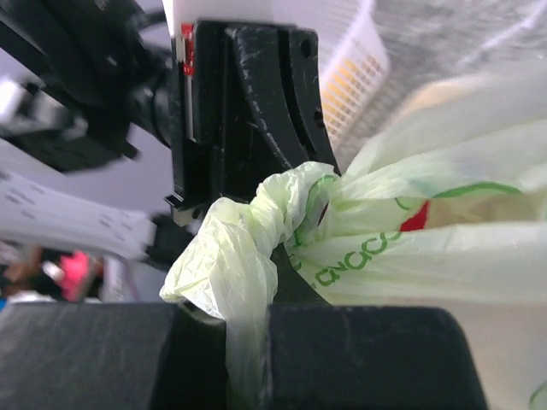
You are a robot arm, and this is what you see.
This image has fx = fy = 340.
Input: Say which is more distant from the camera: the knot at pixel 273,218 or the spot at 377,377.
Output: The knot at pixel 273,218.
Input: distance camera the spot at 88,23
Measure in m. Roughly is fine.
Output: 0.16 metres.
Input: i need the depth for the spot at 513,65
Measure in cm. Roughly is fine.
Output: 31 centimetres.
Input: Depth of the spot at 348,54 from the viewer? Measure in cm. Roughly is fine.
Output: 36 centimetres.
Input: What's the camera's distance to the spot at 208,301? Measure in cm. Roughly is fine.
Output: 8 centimetres.
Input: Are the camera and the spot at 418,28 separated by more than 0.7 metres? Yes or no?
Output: No.
